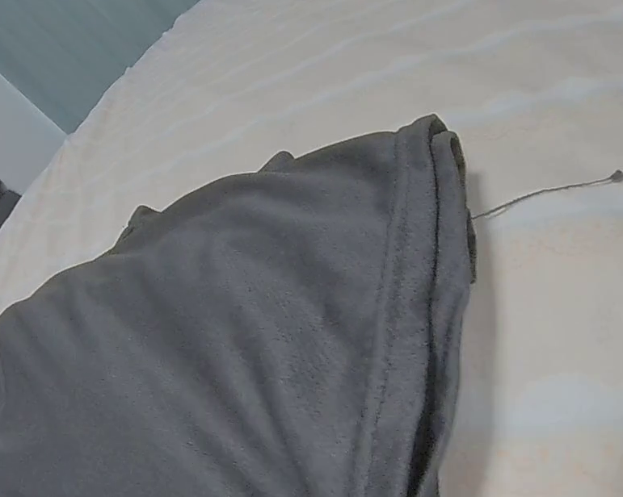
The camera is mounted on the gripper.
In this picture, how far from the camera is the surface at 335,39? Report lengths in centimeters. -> 36.5 cm
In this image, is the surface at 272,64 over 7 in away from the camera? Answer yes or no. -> yes
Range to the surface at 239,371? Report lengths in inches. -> 6.6 in
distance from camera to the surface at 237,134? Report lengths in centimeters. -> 33.2 cm
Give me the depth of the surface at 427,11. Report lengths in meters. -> 0.313 m
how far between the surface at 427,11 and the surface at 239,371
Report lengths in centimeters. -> 30.5 cm
